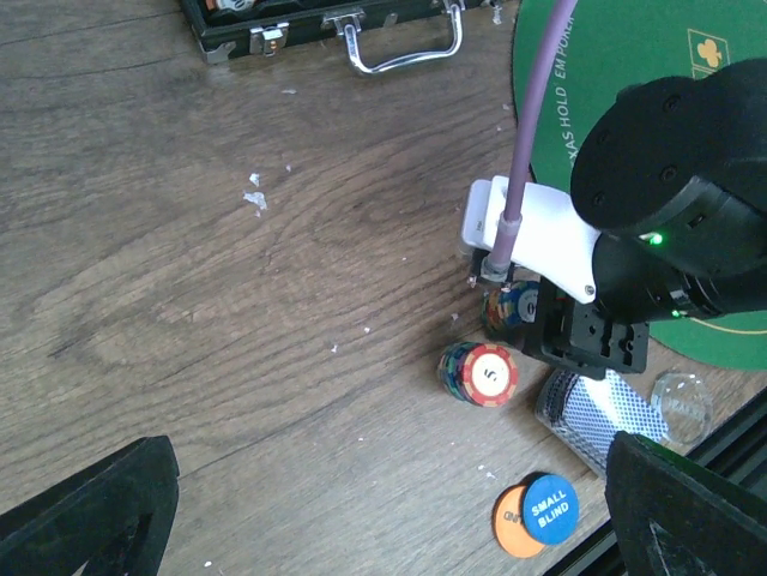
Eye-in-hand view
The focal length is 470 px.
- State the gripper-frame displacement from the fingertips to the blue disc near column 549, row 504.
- right by 0.117m, down by 0.212m and forward by 0.172m
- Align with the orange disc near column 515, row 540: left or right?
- right
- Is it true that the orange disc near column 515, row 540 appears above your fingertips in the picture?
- no
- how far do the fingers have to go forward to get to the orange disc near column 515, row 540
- 0.155m
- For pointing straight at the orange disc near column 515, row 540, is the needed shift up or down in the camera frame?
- down
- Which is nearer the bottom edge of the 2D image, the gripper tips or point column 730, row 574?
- point column 730, row 574
